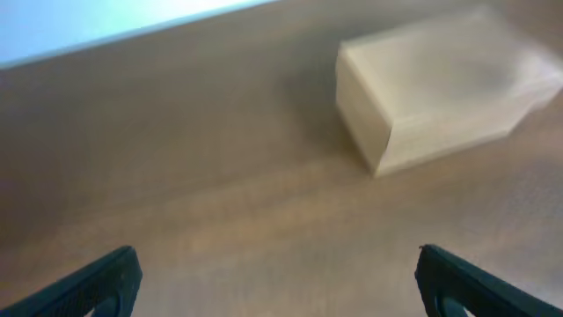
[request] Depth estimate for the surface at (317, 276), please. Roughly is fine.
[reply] The camera is 31 cm from the surface at (317, 276).
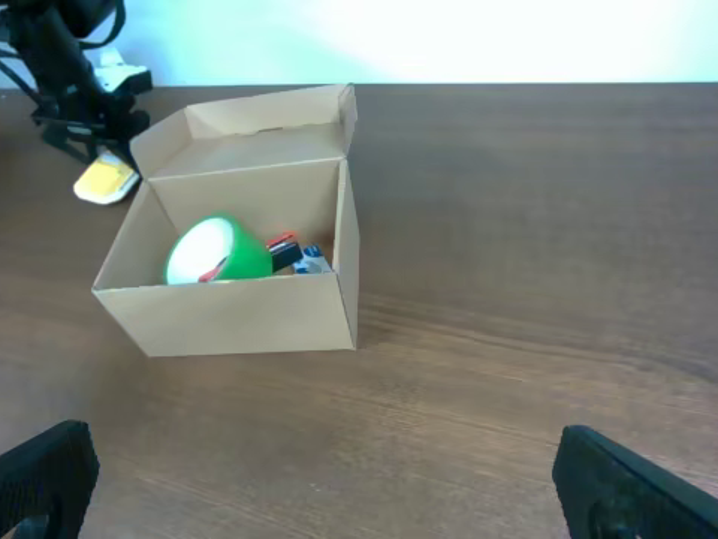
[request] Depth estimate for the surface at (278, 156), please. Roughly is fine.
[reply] The camera is 45 cm from the surface at (278, 156).
